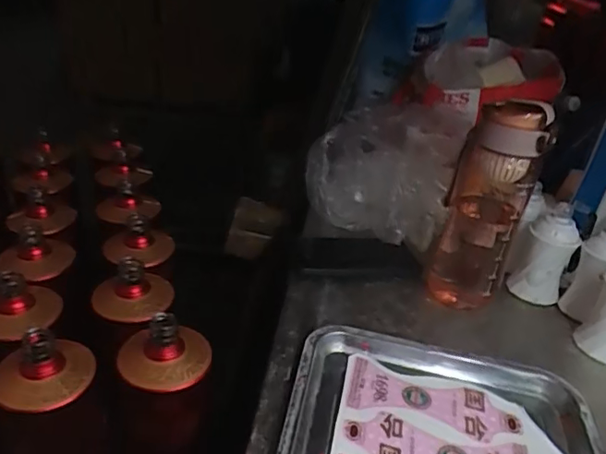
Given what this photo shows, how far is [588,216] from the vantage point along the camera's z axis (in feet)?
2.585

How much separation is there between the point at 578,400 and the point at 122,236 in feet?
1.641

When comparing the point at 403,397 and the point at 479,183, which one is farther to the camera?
the point at 479,183

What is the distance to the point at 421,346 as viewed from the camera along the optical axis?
54.2 cm

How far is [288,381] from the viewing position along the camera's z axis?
0.489m

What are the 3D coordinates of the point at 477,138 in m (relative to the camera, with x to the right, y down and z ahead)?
(0.186, -0.094, 0.587)

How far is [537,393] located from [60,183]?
2.234 feet

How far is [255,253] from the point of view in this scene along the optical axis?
988 mm

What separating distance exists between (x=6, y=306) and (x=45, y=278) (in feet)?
0.251

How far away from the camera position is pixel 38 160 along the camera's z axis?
2.558 feet

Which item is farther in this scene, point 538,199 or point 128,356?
point 538,199

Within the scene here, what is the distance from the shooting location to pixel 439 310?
643 millimetres

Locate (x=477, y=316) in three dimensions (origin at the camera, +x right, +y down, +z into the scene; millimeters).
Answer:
(203, 106, 643)

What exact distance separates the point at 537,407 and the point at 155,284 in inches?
15.11

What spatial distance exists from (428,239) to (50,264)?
0.452 m

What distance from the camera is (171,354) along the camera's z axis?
45.0 cm

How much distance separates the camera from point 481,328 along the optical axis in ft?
2.053

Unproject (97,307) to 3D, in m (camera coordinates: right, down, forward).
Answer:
(-0.201, 0.079, 0.513)

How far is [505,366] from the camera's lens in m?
0.528

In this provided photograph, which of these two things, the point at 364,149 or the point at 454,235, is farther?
the point at 364,149

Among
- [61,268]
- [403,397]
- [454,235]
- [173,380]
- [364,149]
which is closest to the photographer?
[173,380]

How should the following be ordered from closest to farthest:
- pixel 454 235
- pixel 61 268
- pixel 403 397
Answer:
pixel 403 397 → pixel 61 268 → pixel 454 235

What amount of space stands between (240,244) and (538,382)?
573 mm
